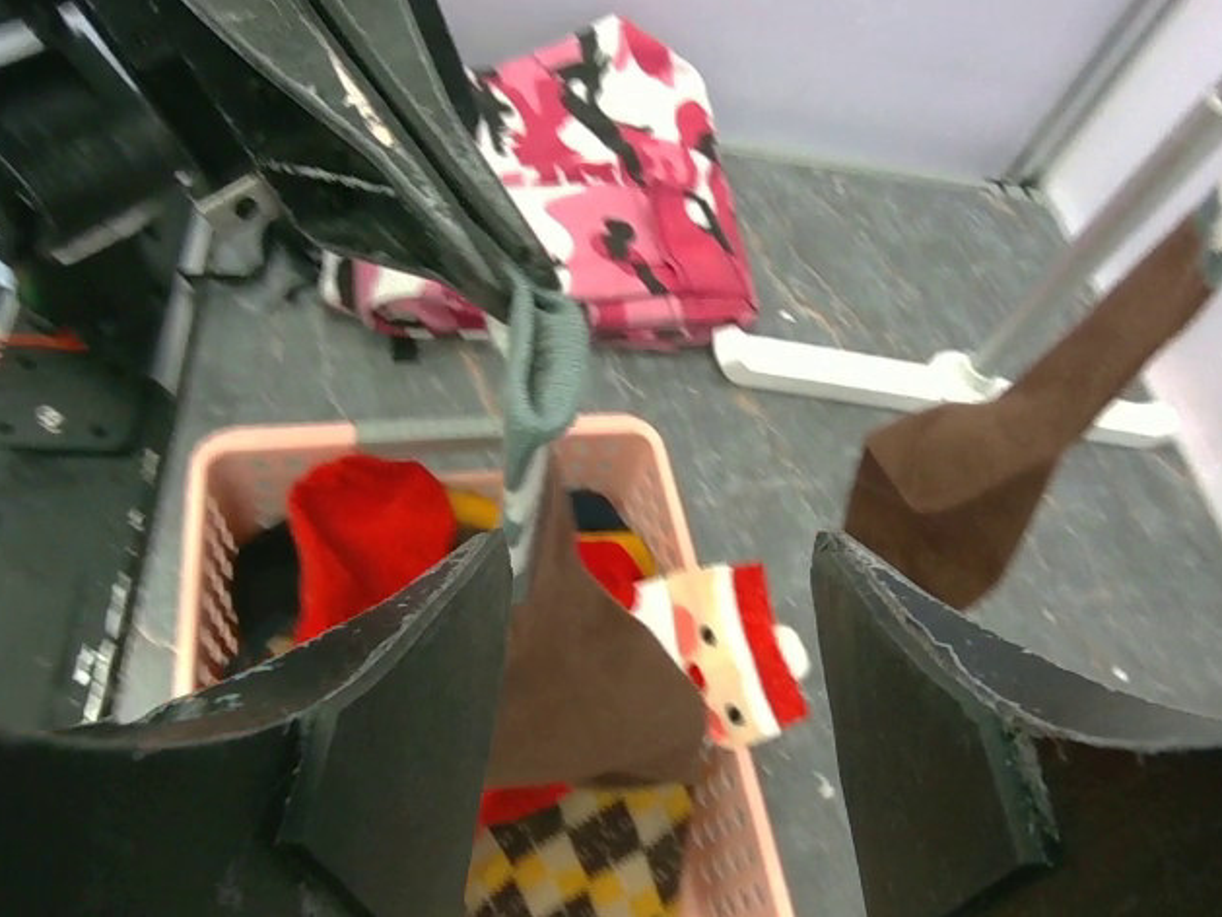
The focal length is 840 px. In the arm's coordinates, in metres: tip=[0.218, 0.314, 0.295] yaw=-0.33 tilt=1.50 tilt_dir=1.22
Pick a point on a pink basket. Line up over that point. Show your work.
Pink basket: pixel (247, 465)
Where the gripper would land: (472, 844)
Error right in the picture ≈ -0.123 m
Error up in the picture ≈ 0.133 m
Picture right, in the arm's axes = (cos(yaw), sin(yaw)) = (cos(-0.33), sin(-0.33)) = (0.946, -0.324)
Picture up, in the arm's axes = (-sin(yaw), cos(yaw)) = (0.324, 0.946)
Move = error right * picture right + error up * picture up = -0.123 * (0.946, -0.324) + 0.133 * (0.324, 0.946) = (-0.073, 0.166) m
Goal = tip + move = (0.218, 0.314) + (-0.073, 0.166) = (0.145, 0.480) m
Length of the move = sqrt((-0.073)^2 + 0.166^2) = 0.181 m
Lined up to begin with (within 0.02 m)? 0.181 >= 0.02, so no
